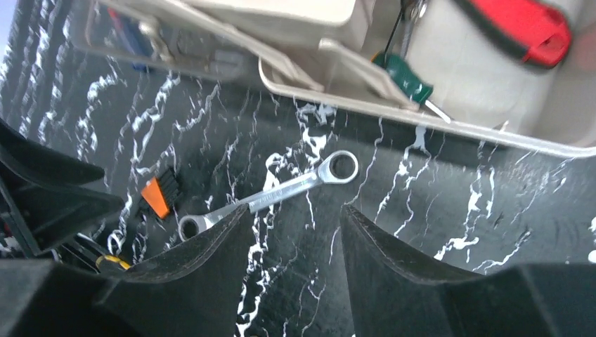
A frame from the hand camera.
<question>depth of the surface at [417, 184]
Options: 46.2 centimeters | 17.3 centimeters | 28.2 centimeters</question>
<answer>28.2 centimeters</answer>
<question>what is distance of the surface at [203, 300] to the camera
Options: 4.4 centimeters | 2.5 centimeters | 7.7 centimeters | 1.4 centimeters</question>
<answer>7.7 centimeters</answer>
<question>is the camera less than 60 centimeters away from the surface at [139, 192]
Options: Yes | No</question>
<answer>Yes</answer>
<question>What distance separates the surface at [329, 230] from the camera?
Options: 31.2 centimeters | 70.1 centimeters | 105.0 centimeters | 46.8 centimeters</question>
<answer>31.2 centimeters</answer>
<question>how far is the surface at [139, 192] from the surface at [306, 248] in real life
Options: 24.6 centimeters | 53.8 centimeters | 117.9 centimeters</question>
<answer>24.6 centimeters</answer>
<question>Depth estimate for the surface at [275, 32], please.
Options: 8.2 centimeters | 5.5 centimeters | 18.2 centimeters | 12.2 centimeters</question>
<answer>18.2 centimeters</answer>
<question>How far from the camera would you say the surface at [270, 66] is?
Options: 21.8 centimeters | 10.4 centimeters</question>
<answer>21.8 centimeters</answer>
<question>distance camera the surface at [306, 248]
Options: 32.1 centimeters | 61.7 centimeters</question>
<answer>32.1 centimeters</answer>
